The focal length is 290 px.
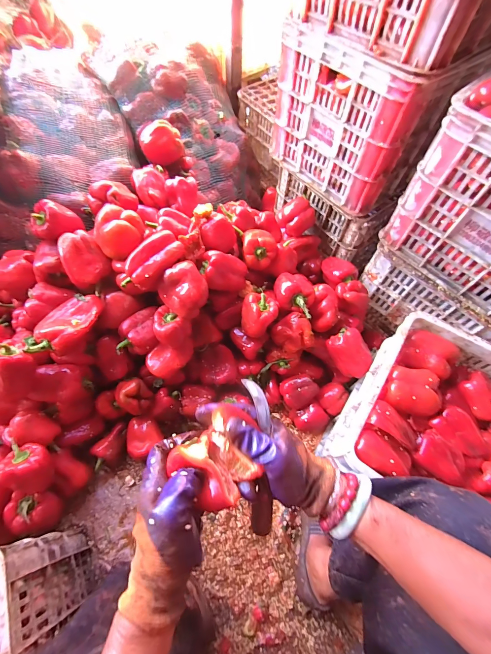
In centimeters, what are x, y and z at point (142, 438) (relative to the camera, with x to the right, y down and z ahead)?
(-24.6, 26.5, 69.7)

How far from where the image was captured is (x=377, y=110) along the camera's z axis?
55.5 centimetres

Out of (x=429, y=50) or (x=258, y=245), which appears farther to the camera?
(x=258, y=245)

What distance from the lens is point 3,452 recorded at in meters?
0.596

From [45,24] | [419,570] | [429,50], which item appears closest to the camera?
[419,570]

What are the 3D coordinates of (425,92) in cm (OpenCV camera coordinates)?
(31.3, -40.9, 51.1)

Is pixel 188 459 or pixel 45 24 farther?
pixel 45 24

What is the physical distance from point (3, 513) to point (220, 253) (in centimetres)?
71.0

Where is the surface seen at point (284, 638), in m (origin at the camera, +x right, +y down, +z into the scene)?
(0.078, 0.628, 0.590)

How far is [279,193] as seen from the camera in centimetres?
92.4

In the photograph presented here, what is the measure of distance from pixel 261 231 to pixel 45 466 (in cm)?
68.6

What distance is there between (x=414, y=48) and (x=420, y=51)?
0.011 metres

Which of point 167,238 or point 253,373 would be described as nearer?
point 167,238

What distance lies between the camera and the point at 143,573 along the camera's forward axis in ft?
0.821

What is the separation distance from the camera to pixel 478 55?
52.2 cm

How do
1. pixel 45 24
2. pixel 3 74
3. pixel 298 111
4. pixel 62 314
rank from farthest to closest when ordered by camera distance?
pixel 45 24 → pixel 3 74 → pixel 298 111 → pixel 62 314

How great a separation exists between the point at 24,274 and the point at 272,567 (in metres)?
0.840

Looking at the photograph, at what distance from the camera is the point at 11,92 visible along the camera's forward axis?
2.498 feet

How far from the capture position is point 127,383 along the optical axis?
667 mm

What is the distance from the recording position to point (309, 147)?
2.369 ft

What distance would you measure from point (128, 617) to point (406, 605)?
28.9 centimetres

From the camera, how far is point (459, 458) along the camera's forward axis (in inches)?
20.58

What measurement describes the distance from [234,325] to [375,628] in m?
0.561
